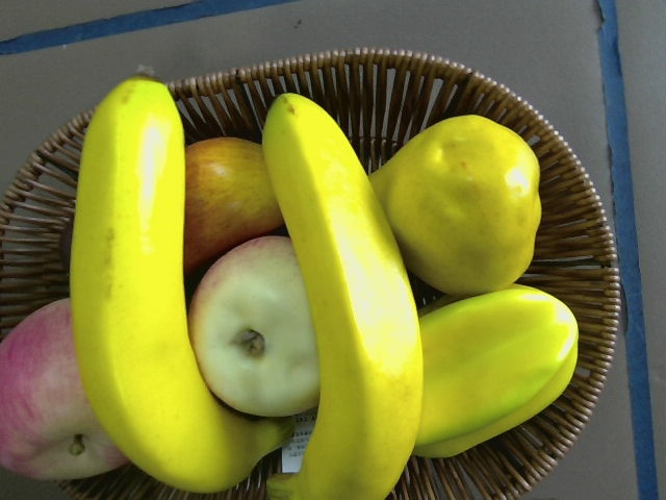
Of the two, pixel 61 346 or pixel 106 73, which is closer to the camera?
pixel 61 346

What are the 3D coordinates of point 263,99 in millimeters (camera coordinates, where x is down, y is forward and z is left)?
(-72, 232, 34)

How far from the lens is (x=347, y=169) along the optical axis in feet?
0.63

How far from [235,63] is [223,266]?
12.7cm

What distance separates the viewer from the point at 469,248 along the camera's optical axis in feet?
0.60

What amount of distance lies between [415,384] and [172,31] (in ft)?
0.76

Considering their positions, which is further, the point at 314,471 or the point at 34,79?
the point at 34,79

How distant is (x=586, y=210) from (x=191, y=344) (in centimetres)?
18.0

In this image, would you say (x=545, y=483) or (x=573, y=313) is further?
(x=545, y=483)

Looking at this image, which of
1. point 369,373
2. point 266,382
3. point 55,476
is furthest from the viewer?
point 55,476

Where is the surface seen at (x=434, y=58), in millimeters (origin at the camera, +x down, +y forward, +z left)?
(-84, 213, -44)

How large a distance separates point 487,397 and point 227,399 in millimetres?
106

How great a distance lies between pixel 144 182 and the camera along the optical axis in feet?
0.59

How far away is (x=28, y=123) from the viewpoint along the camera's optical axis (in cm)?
28.6

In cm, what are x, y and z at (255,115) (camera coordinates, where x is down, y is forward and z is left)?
(-6.6, 24.0, 3.9)

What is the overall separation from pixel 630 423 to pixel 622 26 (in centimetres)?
20.7

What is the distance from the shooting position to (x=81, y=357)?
178 millimetres

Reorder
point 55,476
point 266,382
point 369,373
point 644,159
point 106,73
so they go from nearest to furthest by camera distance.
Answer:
point 369,373 → point 266,382 → point 55,476 → point 644,159 → point 106,73

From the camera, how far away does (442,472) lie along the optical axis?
0.776ft

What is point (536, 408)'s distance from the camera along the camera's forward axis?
0.674 ft

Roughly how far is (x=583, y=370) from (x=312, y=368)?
12.7 centimetres

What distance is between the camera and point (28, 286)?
26.0 centimetres

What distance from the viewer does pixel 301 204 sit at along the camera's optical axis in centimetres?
18.7
